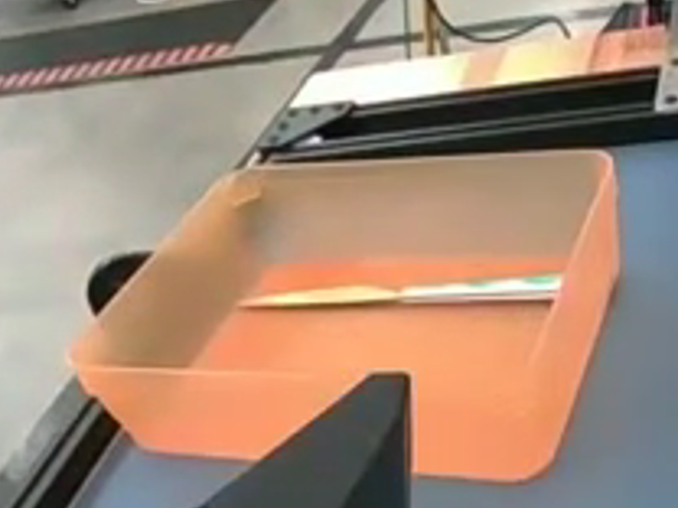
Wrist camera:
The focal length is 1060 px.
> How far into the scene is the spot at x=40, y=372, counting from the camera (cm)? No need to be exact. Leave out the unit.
239
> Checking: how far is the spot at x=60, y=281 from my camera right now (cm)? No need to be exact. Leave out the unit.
269
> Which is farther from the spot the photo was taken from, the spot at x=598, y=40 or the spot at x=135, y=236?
spot at x=135, y=236
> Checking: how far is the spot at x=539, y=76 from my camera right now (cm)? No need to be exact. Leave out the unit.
77
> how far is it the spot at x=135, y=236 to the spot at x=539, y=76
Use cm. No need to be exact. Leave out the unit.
210
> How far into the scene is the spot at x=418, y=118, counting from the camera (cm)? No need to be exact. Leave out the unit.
79
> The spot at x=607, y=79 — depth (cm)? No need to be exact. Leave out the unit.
73
